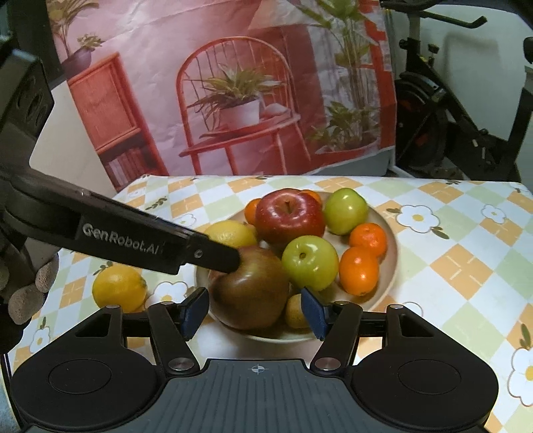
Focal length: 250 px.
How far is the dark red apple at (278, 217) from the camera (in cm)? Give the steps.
Actual size ≈ 6.4 cm
Edge pixels: (255, 223), (321, 208)
Size in the image = sqrt((321 - 255)^2 + (223 - 208)^2) = 68 px
Distance from the camera = focal length * actual size / size in the image = 250 * 6.4 / 68 = 23.5 cm
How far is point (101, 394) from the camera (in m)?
0.039
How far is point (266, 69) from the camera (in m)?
0.734
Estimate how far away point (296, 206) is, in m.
0.225
